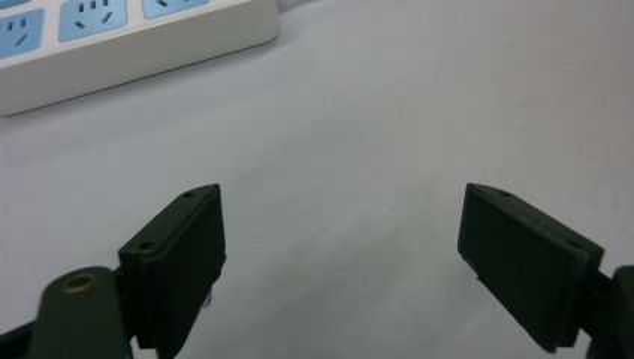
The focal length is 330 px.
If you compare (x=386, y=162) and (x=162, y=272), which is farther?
(x=386, y=162)

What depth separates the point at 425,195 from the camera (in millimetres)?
142

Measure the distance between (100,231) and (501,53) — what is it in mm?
222

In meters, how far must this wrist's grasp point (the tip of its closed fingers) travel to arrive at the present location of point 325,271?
0.033

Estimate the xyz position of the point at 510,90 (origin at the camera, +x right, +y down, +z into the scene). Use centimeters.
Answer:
(10.0, -4.6, 16.7)

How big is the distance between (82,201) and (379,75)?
159mm

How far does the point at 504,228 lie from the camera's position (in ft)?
0.258

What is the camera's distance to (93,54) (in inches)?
6.33

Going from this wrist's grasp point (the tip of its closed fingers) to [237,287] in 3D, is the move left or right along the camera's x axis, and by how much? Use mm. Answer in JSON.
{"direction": "left", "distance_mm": 41}

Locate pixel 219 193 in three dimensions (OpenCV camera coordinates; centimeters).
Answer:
(-2.8, 0.4, 9.3)

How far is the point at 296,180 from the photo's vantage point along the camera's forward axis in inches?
5.84

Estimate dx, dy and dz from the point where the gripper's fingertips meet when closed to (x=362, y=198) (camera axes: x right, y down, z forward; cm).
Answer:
(1.0, 0.1, 2.9)

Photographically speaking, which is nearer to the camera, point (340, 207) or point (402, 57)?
point (340, 207)

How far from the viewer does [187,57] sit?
0.178m

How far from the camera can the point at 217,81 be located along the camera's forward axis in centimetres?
18.0

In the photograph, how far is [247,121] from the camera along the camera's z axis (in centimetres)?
16.6

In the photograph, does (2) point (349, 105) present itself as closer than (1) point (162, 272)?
No

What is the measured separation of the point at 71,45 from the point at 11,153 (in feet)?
0.212

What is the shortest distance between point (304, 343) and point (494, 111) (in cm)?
13.9

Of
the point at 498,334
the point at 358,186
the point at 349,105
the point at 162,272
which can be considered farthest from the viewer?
the point at 349,105

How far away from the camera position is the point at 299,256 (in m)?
0.132

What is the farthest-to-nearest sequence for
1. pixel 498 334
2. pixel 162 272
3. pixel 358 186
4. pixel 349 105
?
pixel 349 105 > pixel 358 186 > pixel 498 334 > pixel 162 272

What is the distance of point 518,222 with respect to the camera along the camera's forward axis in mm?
74

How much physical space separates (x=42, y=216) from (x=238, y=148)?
3.69 inches

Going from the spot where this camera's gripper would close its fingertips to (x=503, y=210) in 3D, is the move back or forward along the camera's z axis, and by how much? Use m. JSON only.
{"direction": "back", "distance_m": 0.035}

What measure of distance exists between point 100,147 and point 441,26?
20.0cm

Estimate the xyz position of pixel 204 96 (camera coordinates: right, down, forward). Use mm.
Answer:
(-61, -45, 175)
